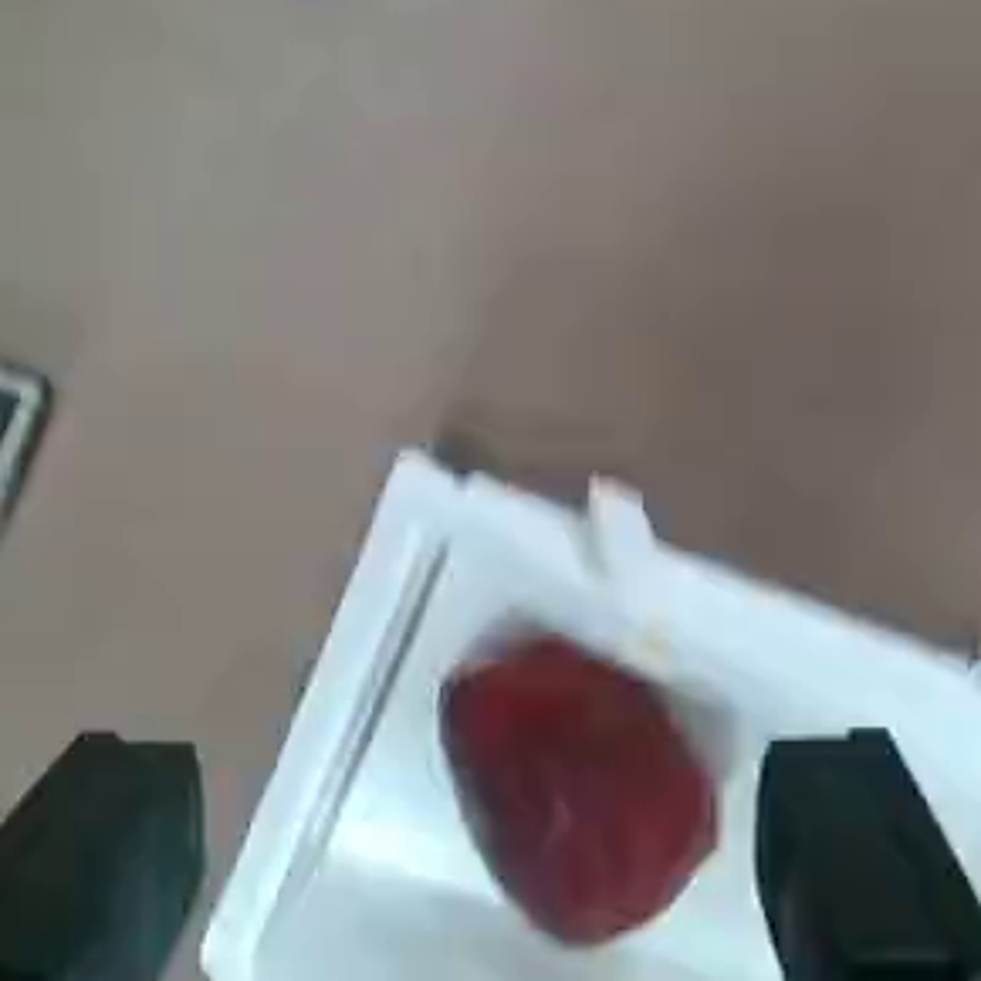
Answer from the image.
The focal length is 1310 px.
- How wide do my fingers need to spread to hold the red apple?
[A] 6.3 cm
[B] 27.1 cm
[C] 10.3 cm
[D] 16.7 cm
- A
- I want to know how far the red apple is from the camera.
[A] 33.6 cm
[B] 14.3 cm
[C] 21.9 cm
- A
